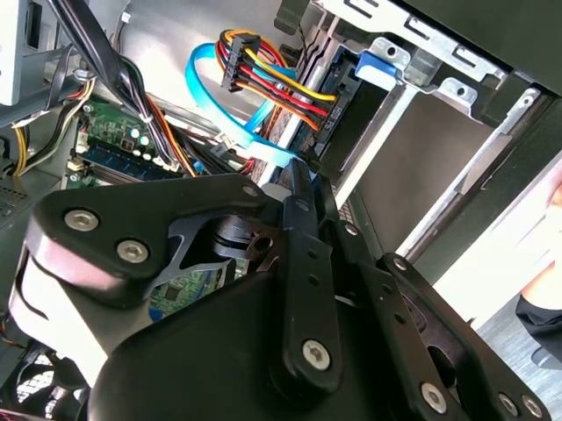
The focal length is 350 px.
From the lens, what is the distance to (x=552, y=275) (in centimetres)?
41.3

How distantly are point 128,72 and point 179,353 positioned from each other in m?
0.215

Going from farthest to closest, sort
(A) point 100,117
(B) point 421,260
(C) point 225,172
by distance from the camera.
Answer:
(A) point 100,117, (C) point 225,172, (B) point 421,260

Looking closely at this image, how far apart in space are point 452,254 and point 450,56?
94 millimetres

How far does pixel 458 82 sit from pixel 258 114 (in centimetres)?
14.2

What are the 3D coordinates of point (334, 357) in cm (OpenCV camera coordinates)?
(1.0, 2.8, 6.5)

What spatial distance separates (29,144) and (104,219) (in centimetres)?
28.7

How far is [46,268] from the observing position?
69 mm

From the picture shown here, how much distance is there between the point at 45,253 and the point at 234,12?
0.262 m

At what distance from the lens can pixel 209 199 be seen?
0.100 metres

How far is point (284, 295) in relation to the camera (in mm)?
76

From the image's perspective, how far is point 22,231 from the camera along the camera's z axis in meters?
0.302

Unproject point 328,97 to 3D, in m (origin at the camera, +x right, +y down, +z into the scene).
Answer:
(0.021, -0.048, 0.149)

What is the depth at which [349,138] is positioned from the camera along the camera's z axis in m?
0.166

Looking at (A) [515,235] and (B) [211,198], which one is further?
(A) [515,235]

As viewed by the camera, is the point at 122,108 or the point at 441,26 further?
the point at 122,108

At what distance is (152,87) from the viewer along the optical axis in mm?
301

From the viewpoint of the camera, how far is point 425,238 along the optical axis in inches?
6.84

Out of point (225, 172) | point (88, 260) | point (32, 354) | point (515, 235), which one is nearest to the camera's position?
point (88, 260)

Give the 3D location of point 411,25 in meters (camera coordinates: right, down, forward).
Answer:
(0.048, -0.067, 0.126)

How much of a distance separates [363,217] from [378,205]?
19 mm

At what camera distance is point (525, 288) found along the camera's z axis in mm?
443
